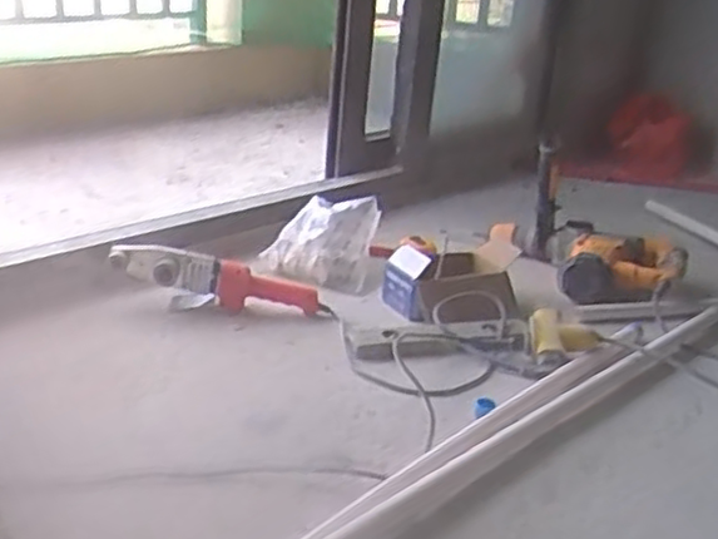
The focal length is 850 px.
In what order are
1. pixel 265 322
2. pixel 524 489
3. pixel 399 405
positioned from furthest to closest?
1. pixel 265 322
2. pixel 399 405
3. pixel 524 489

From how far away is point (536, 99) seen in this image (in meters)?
2.383

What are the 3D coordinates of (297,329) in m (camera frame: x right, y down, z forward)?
(-0.095, 0.092, 1.297)

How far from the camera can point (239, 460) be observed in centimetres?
100.8

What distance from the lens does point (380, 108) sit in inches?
78.42

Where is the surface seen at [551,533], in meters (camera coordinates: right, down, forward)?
(0.201, 0.278, 0.905)

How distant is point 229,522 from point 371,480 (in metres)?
0.165

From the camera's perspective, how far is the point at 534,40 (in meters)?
2.435

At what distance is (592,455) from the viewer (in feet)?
3.468

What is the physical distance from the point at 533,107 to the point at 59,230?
1.290m

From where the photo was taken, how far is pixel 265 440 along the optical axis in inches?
41.58

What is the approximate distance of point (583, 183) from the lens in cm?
224.8

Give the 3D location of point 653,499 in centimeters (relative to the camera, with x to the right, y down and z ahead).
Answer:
(33.9, 26.8, 101.7)

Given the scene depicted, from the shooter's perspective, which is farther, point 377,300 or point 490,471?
point 377,300

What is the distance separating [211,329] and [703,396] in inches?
27.90

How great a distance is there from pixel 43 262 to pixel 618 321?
93.9 centimetres

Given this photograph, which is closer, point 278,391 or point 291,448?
point 291,448

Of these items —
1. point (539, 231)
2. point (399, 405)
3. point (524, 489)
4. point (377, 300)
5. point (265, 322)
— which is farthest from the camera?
point (539, 231)

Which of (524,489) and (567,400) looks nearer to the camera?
(524,489)

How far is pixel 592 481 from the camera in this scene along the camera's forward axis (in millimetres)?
1012

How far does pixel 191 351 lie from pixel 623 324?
0.694m

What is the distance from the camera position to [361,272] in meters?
1.506

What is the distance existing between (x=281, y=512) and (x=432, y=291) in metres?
0.565
